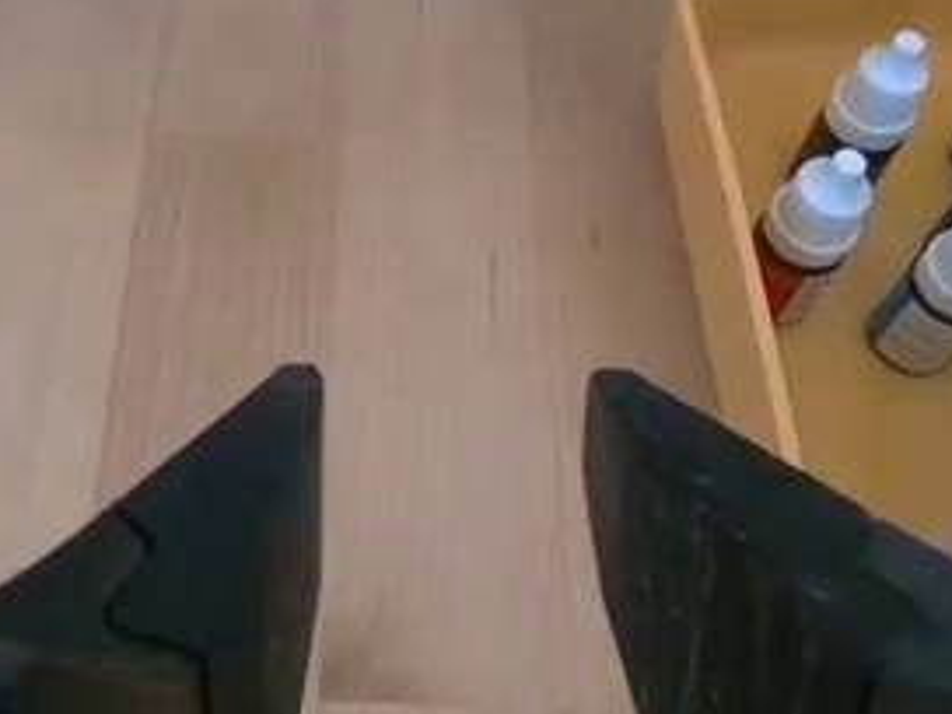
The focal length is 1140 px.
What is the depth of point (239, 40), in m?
0.292
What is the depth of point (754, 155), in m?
0.271
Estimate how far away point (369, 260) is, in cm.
25.6
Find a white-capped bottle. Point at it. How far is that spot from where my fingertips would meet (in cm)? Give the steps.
Where the fingertips would meet: at (471, 449), depth ≈ 10.9 cm
White-capped bottle: at (817, 215), depth ≈ 21.5 cm
Forward = object depth - fingertip depth = 21.5 - 10.9 = 10.6 cm
Right of the fingertips ≈ 7.6 cm
Down from the fingertips ≈ -2.6 cm
Total distance = √(forward² + right² + down²) = √(10.6² + 7.6² + (-2.6)²) = 13.3 cm
